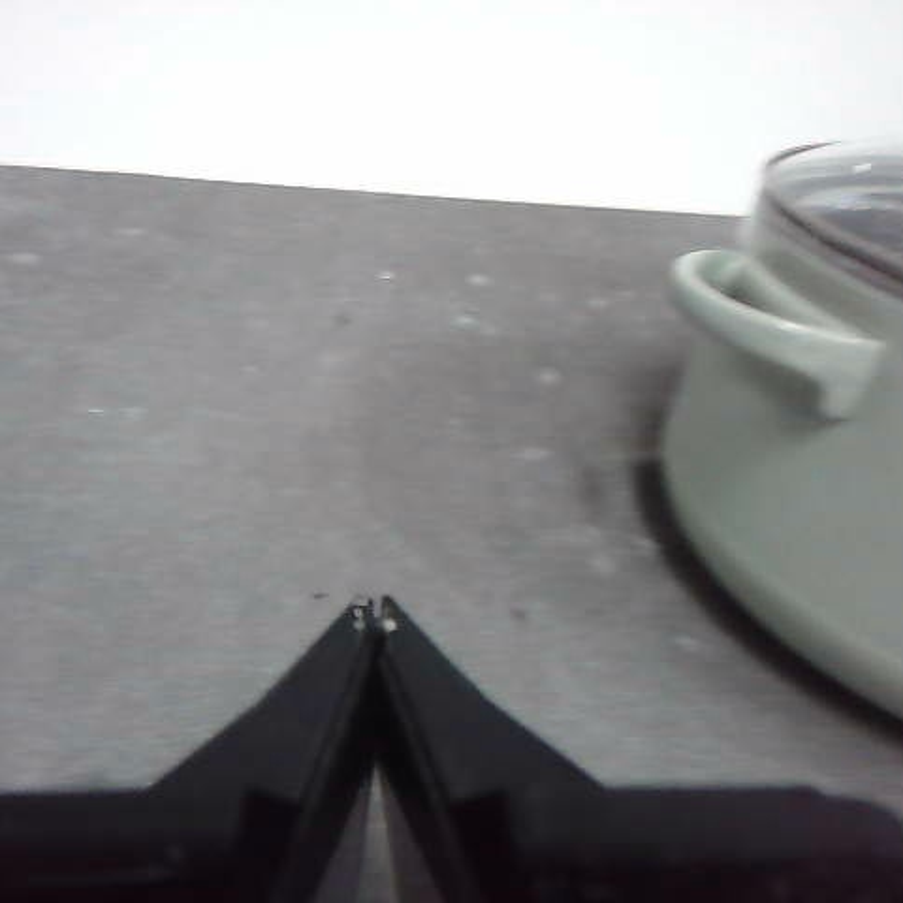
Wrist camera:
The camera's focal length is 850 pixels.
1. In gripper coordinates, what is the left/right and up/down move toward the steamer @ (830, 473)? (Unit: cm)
Right 13.3 cm, down 2.1 cm.
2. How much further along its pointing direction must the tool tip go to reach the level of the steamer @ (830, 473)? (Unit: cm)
11.8 cm.
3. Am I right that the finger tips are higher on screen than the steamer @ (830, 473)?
No.
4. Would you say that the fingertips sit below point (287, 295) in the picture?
Yes.
